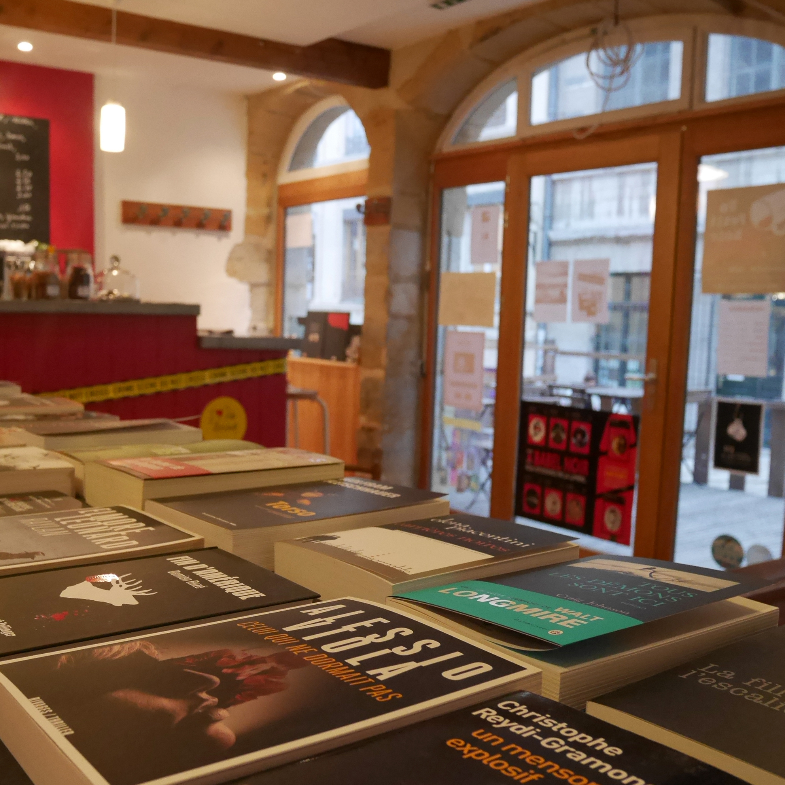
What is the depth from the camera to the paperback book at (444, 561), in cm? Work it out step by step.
Edges: (285, 577), (570, 536)
Real size parallel to the image plane ~ 26.8 cm
Apparent size = sqrt((570 - 285)**2 + (577 - 536)**2) = 288 px
Focal length ~ 840 px
Distance = focal length * real size / apparent size = 840 * 26.8 / 288 = 78.2 cm
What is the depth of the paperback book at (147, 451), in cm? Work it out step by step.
Edges: (73, 465), (261, 447)
Real size parallel to the image plane ~ 28.0 cm
Apparent size = sqrt((261 - 73)**2 + (465 - 447)**2) = 189 px
Distance = focal length * real size / apparent size = 840 * 28.0 / 189 = 124.4 cm
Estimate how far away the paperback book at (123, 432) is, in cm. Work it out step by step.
Edges: (24, 437), (200, 429)
Real size parallel to the image plane ~ 29.0 cm
Apparent size = sqrt((200 - 24)**2 + (437 - 429)**2) = 176 px
Distance = focal length * real size / apparent size = 840 * 29.0 / 176 = 138.4 cm
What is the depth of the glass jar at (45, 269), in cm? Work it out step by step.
Edges: (49, 245), (48, 299)
Real size parallel to the image plane ~ 23.8 cm
Apparent size = sqrt((49 - 48)**2 + (299 - 245)**2) = 54 px
Distance = focal length * real size / apparent size = 840 * 23.8 / 54 = 370.2 cm
